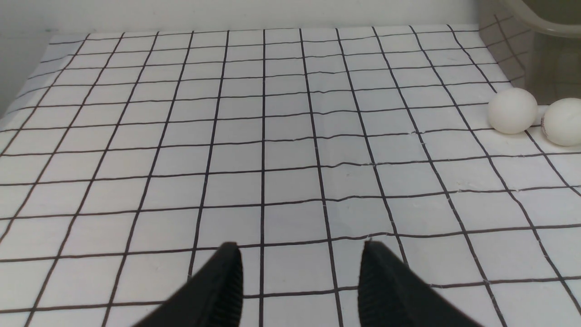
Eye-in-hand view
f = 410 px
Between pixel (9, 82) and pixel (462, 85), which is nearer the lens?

pixel (462, 85)

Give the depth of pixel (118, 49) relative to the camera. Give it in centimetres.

53.8

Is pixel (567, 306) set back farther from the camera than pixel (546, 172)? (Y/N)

N.

